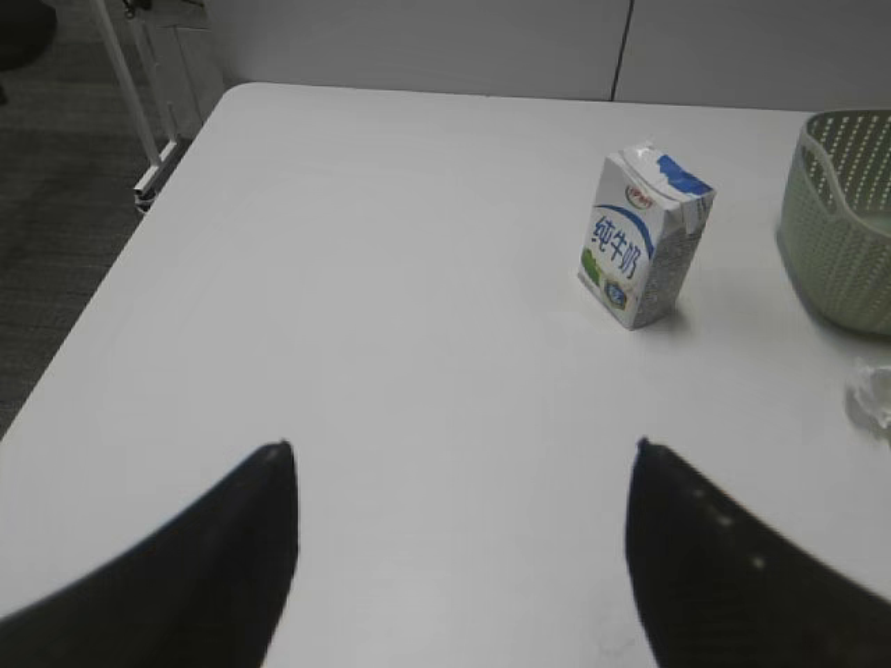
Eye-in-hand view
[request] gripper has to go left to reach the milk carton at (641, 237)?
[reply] no
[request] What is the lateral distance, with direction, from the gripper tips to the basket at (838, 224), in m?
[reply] 0.241 m to the right.
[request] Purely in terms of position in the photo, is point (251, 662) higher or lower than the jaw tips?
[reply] In the photo, point (251, 662) appears lower than the jaw tips.
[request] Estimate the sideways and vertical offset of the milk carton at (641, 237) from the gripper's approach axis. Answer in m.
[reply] Move 0.118 m to the right and 0.034 m down.
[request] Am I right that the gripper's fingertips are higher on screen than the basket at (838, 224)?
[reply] No.
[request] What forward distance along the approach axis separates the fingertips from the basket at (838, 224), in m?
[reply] That'd be 0.327 m.
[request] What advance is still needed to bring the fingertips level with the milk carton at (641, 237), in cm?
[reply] Around 32.5 cm to go.
